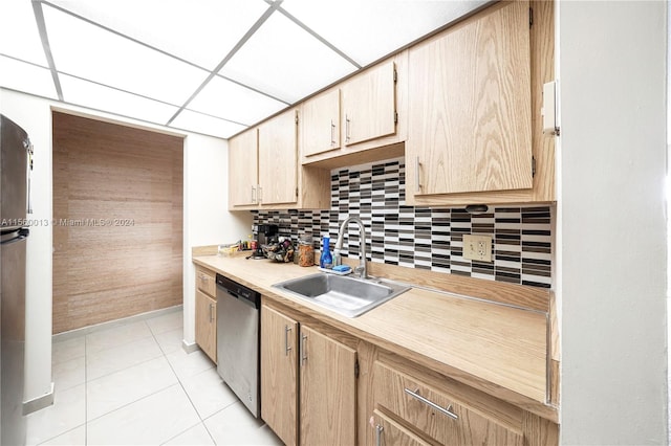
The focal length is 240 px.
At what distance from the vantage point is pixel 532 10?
0.79 meters

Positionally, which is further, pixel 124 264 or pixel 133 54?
pixel 124 264

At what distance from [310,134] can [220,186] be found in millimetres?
1312

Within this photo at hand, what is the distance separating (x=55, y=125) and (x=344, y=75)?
8.93 ft

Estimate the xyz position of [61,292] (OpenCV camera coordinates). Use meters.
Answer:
(-2.60, 0.66, 2.26)

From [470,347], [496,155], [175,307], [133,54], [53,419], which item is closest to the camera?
[470,347]

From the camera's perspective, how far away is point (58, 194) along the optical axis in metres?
2.21

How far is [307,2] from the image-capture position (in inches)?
34.5

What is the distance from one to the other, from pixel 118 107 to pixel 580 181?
8.12 ft

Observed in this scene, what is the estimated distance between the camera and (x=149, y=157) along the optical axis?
271 cm

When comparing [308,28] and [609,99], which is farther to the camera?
[308,28]

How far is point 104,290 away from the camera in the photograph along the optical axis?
2494mm

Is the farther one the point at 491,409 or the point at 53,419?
the point at 53,419

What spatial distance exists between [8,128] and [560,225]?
187 cm

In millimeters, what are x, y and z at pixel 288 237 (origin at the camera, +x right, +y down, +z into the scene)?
(-440, 133, 2250)

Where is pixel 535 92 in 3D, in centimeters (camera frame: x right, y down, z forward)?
(66, -43, 79)

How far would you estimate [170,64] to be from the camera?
1.23 meters

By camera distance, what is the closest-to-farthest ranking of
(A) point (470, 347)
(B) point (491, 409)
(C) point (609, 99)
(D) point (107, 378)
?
(C) point (609, 99)
(B) point (491, 409)
(A) point (470, 347)
(D) point (107, 378)

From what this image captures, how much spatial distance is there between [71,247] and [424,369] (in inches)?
128

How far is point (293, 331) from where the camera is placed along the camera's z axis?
1.11 metres

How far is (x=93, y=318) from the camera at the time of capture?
7.98 ft

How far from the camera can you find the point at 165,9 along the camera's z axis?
913 mm

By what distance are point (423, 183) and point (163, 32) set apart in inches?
51.0
